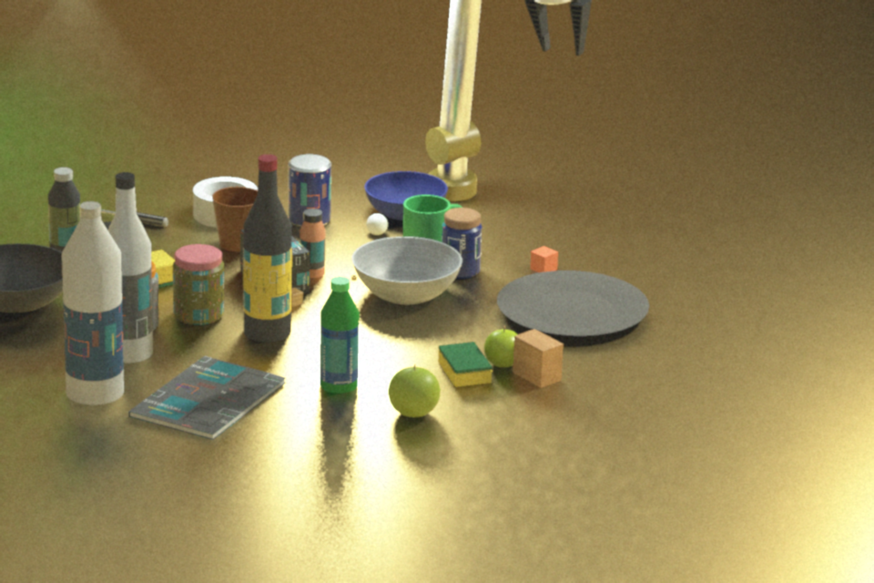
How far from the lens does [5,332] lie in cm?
483.2

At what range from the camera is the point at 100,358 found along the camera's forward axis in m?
4.583

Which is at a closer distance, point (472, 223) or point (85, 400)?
point (85, 400)

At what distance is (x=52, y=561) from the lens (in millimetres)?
4185

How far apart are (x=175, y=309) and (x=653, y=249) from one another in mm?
855

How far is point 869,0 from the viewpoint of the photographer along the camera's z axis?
6375mm

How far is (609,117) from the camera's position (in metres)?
5.739

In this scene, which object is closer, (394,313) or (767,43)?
(394,313)

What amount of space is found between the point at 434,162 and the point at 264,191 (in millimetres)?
664

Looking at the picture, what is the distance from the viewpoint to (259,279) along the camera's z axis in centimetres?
478.1

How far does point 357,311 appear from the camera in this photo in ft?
15.216

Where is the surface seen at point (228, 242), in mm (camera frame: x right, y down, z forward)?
(-352, -82, 5131)

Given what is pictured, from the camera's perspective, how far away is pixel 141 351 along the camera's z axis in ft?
15.572

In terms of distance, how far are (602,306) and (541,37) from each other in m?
0.461

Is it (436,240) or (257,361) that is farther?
(436,240)

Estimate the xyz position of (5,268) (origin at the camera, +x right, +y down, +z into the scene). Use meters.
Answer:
(-0.709, -0.038, 4.991)

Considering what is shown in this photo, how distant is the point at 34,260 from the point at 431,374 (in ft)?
2.598
